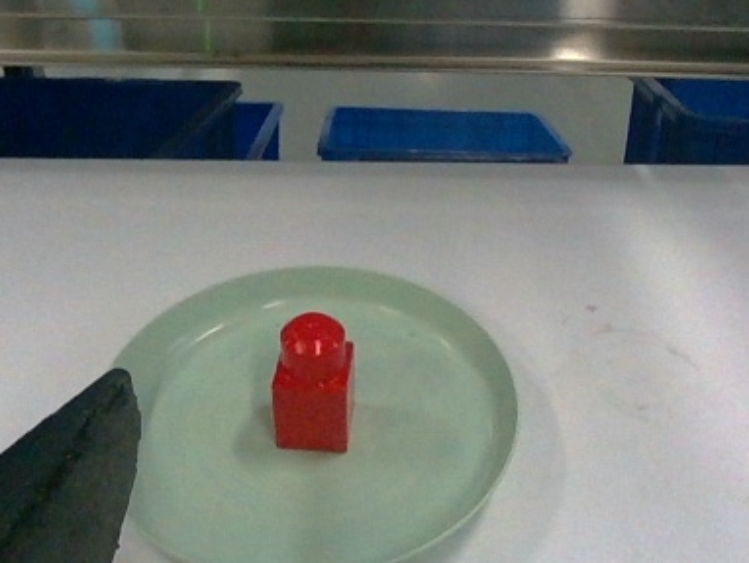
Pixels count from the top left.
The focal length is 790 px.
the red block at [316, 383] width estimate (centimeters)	3.2
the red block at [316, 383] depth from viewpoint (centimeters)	31.6
